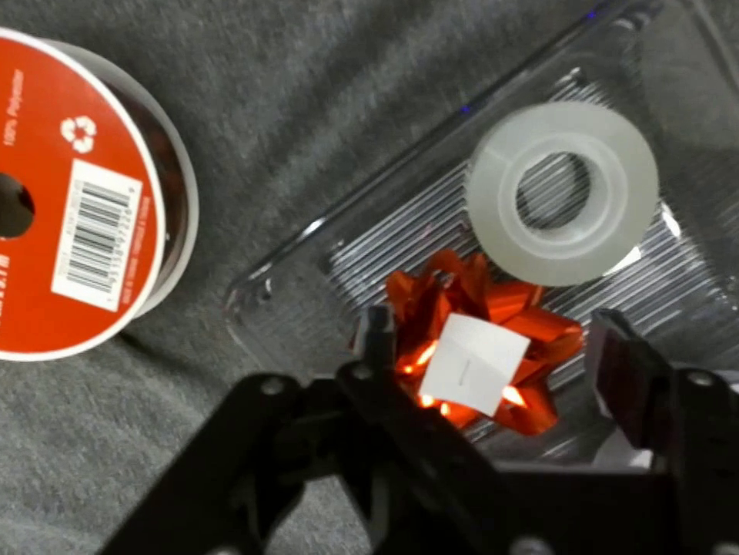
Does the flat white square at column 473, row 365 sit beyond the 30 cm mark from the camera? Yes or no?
No.
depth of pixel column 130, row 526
8.2 cm.
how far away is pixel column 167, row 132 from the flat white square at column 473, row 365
12.0 cm.
